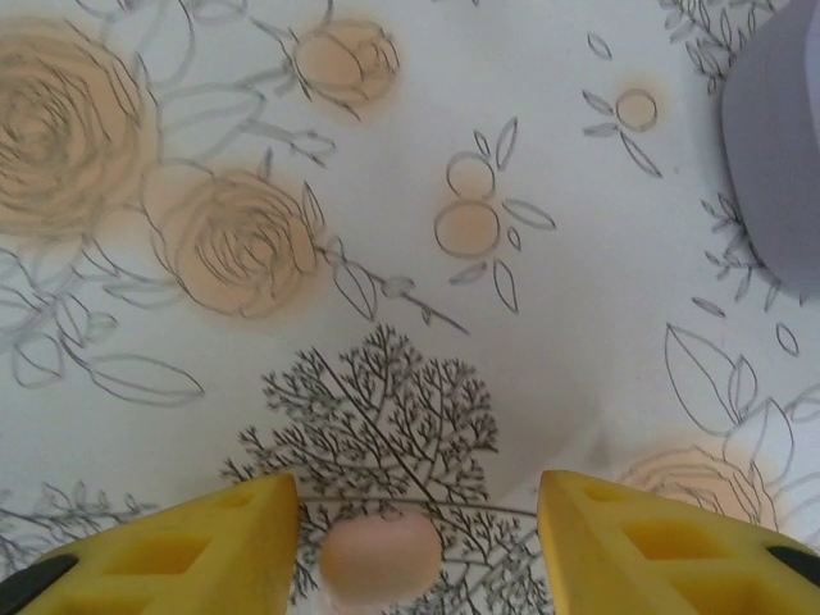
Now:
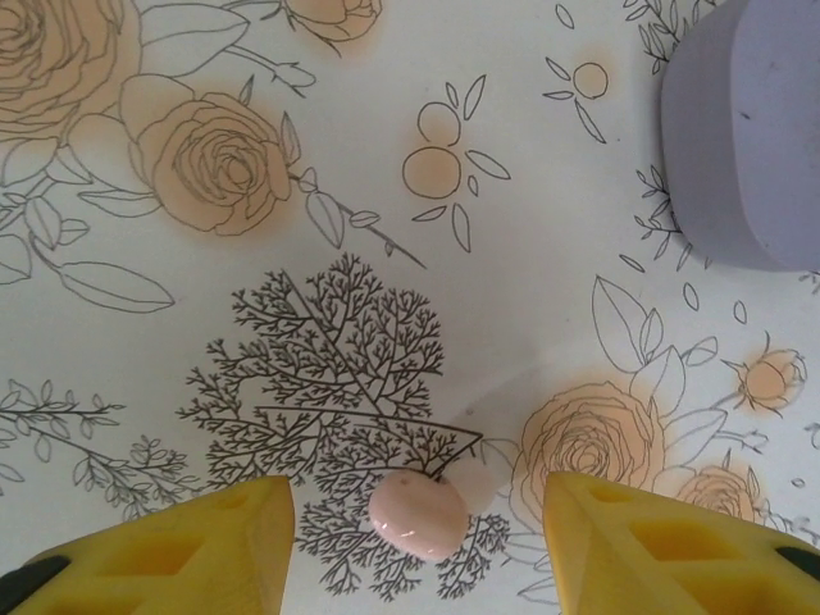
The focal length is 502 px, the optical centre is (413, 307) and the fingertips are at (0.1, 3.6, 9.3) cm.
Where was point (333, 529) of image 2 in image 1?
out of view
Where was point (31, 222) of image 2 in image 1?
[60, 320]
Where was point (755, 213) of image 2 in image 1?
out of view
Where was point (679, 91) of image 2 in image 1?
[744, 108]
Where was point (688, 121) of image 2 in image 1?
[758, 141]
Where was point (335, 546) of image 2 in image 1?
out of view
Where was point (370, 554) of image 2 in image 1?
out of view
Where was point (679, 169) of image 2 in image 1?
[754, 196]
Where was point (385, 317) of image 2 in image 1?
[427, 391]
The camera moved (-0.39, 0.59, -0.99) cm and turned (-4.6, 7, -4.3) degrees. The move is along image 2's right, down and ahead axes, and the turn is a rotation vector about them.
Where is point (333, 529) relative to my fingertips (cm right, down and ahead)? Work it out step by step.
Same point in image 1: out of view, so can't triangulate
Estimated depth: about 11.0 cm
Right of the camera = (x - centre x) * depth / focal length = (333 - 413) * 11.0 / 502 = -1.8 cm
Down from the camera = (y - centre y) * depth / focal length = (529 - 307) * 11.0 / 502 = 4.9 cm
Offset = (right, down, depth) - fingertips = (-1.8, 4.9, 11.0) - (0.1, 3.6, 9.3) = (-1.9, 1.3, 1.7) cm
Is that point where the fingertips would close? no
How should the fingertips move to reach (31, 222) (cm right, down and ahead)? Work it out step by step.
Same point in image 1: (60, 320)
Lens distortion: small
Corrected for the turn = (60, 320) rotated by (4.6, -7, 4.3) degrees = (-41, 247)
Disparity in x = -41 - 31 = -72 px
Pixels from centre = -41 - 413 = -454 px
Depth = (focal length * move right - pixels from centre * move ahead) / disparity = (502 * (-0.39) - (-454) * (-0.99)) / (-72) = (-195.78 - 449.46) / (-72) = -645.24 / (-72) = 9.0 cm
Right of the camera = (x - centre x) * depth / focal length = (31 - 413) * 9.0 / 502 = -6.8 cm
Down from the camera = (y - centre y) * depth / focal length = (222 - 307) * 9.0 / 502 = -1.5 cm
Offset = (right, down, depth) - fingertips = (-6.8, -1.5, 9.0) - (0.1, 3.6, 9.3) = (-6.9, -5.1, -0.3) cm
Is that point where the fingertips would close? no
